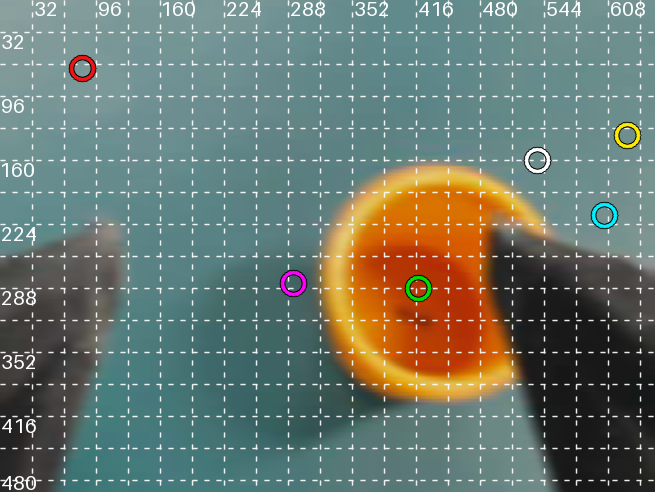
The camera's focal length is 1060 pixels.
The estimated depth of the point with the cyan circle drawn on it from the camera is 34.8 centimetres.
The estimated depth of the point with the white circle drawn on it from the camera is 35.2 centimetres.
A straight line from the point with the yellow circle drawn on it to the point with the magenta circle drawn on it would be 12.4 centimetres long.
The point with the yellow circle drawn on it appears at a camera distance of 35.9 centimetres.
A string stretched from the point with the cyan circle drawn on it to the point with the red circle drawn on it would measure 17.9 centimetres.
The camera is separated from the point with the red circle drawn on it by 35.0 centimetres.
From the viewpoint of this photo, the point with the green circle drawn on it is 31.8 centimetres away.
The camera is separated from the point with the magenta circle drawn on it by 33.1 centimetres.
